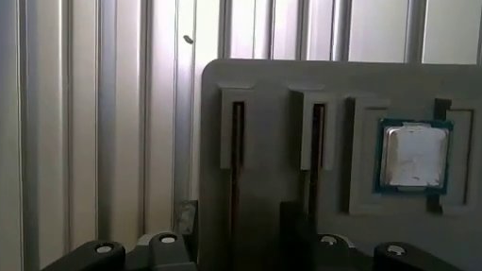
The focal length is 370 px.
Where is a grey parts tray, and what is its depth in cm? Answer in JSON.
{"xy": [290, 131], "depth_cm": 18.5}
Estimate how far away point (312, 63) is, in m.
0.185
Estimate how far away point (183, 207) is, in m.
0.153
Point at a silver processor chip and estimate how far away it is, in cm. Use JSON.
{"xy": [414, 147], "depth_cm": 17.8}
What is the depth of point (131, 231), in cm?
19.7
